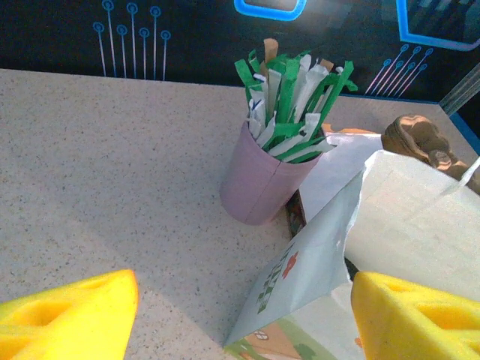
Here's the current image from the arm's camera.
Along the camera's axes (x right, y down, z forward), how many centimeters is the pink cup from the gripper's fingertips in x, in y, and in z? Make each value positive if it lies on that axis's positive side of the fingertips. (2.2, -2.9, 26.7)
